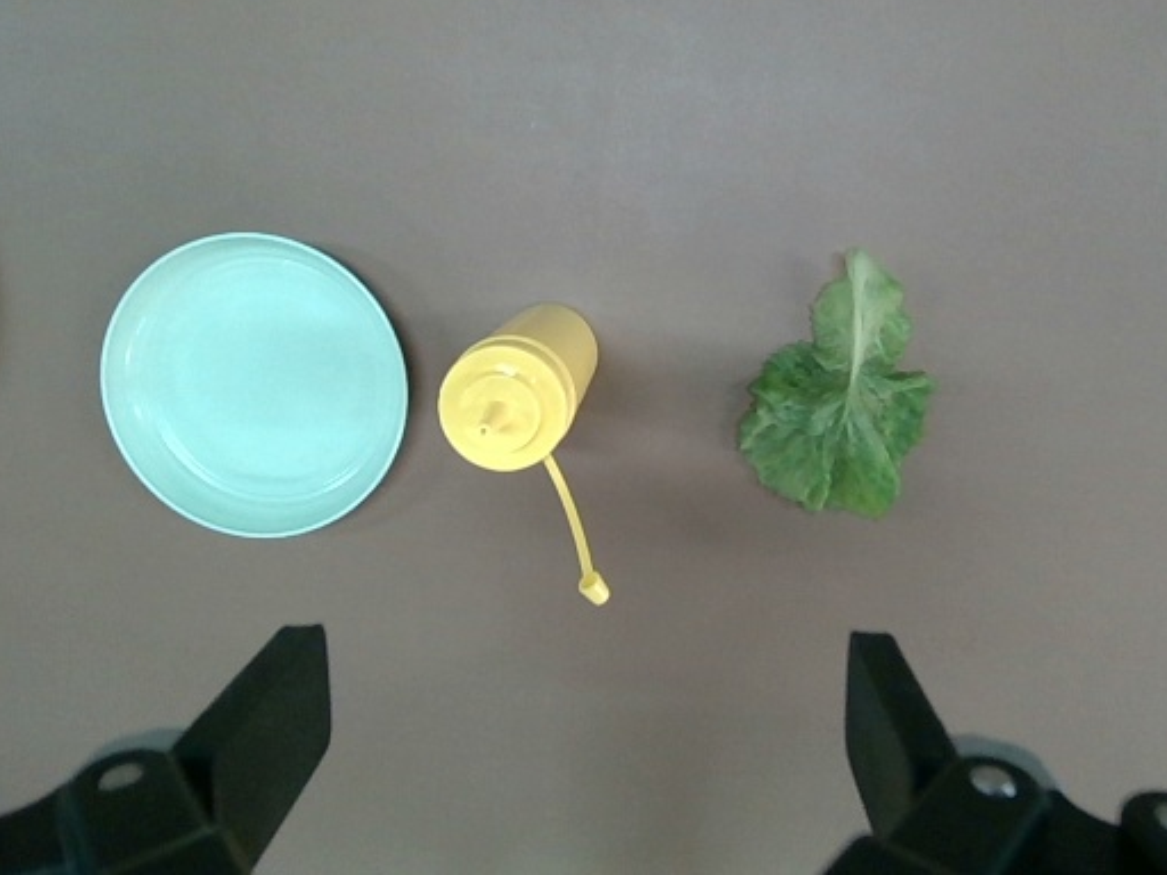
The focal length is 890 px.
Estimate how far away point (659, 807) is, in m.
0.62
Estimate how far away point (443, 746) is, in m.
0.62
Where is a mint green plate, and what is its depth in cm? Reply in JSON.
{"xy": [251, 356], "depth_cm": 57.4}
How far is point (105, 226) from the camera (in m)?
0.57
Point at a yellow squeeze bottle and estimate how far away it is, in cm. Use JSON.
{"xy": [509, 397], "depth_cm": 40.8}
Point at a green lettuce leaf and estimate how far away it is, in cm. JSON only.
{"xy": [828, 429], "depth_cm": 56.4}
